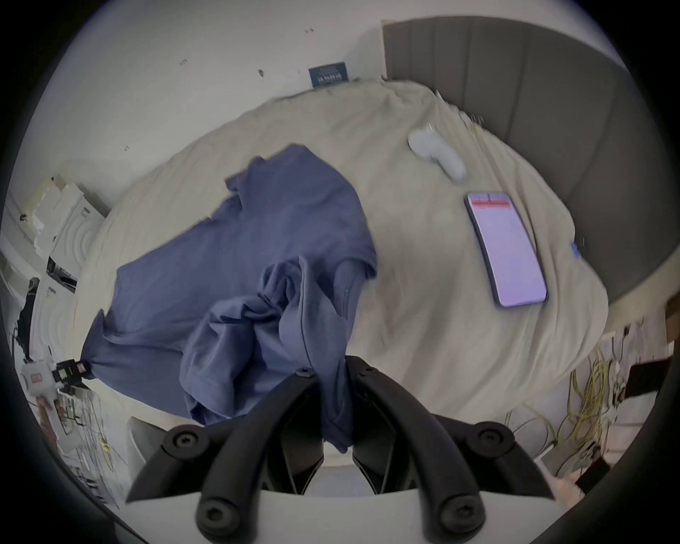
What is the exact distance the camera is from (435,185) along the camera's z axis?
252 millimetres

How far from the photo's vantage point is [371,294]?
0.667 ft

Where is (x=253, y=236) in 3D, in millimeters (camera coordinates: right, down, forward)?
(-121, -50, 261)

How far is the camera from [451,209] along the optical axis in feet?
0.755

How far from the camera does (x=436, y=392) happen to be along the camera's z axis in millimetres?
148

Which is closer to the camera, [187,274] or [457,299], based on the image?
[457,299]

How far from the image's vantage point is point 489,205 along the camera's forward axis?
215 millimetres

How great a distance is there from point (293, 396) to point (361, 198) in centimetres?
24.8

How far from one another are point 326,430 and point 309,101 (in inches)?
32.29

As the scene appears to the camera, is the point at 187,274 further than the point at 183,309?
Yes

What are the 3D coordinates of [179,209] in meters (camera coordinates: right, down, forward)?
(-0.380, -0.148, 0.362)

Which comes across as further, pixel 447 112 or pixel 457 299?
pixel 447 112

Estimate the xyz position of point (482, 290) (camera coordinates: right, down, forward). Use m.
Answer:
(0.151, 0.019, 0.179)

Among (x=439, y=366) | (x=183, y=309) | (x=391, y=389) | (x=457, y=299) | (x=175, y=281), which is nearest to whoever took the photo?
(x=391, y=389)

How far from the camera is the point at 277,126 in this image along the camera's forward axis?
0.446m

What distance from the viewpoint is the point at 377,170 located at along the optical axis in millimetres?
278

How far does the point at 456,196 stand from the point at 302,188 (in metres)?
0.219

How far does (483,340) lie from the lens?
15.7 cm

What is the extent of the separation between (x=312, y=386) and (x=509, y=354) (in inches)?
7.65

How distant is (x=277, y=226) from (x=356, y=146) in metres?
0.207

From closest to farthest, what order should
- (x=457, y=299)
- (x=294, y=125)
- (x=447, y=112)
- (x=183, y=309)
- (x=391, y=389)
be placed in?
(x=391, y=389), (x=457, y=299), (x=183, y=309), (x=447, y=112), (x=294, y=125)

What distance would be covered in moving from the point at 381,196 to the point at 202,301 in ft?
0.935

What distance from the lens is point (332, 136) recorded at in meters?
0.346
